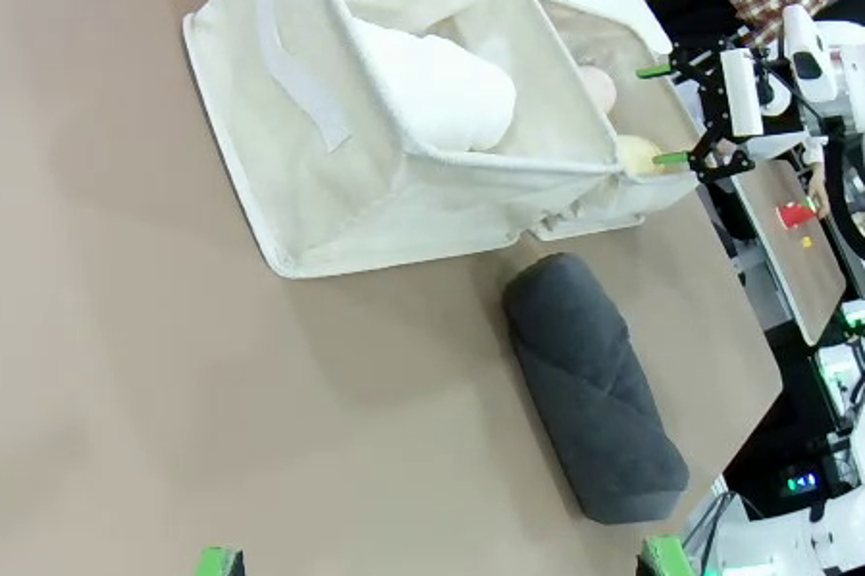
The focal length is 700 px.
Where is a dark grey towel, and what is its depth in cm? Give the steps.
Pixel: (629, 476)
Opposite edges: (537, 263), (646, 519)
Size in the image = √((646 - 537)² + (519 - 263)²) = 278 px
True size ≈ 21.1 cm
Depth = focal length × true size / size in the image = 700 × 21.1 / 278 = 53.1 cm
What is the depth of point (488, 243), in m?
0.593
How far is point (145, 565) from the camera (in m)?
0.306
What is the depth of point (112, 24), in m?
0.397
